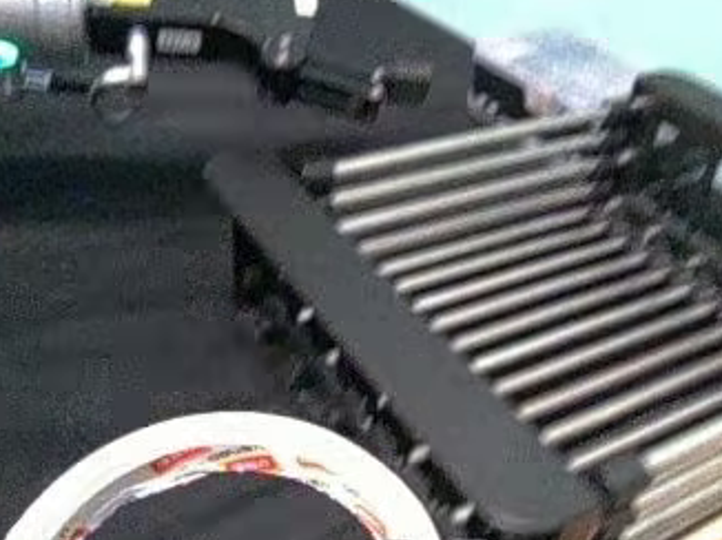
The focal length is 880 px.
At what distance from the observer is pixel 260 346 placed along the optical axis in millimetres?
403

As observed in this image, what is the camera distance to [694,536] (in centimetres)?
27.2

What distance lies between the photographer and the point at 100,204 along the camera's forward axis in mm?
501

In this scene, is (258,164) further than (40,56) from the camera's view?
No

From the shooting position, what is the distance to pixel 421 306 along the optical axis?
41.3 centimetres

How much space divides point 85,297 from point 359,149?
0.710 ft

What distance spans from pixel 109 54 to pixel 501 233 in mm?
215

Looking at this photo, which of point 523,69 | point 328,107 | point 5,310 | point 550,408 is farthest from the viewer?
point 523,69

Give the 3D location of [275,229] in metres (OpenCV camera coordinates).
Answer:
(-0.031, -0.015, 0.327)

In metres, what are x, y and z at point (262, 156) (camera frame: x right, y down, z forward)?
(-0.041, -0.048, 0.374)

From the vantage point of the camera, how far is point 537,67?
0.58m

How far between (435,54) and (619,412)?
43.4 centimetres

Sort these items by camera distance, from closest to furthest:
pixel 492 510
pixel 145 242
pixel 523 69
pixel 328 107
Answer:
pixel 492 510 → pixel 328 107 → pixel 145 242 → pixel 523 69

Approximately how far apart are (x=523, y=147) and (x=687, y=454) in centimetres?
24.9

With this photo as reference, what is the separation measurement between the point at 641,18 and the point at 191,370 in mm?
401

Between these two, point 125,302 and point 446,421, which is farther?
point 125,302

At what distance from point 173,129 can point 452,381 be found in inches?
14.90

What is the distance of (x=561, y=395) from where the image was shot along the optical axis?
0.37 metres

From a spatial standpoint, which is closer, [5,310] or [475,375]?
[475,375]

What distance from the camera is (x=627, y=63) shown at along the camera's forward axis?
0.60 metres

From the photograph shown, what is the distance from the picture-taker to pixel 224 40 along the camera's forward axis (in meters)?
0.39

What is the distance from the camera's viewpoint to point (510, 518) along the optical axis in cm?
21.7

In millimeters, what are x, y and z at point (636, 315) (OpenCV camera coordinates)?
(135, 22, 419)
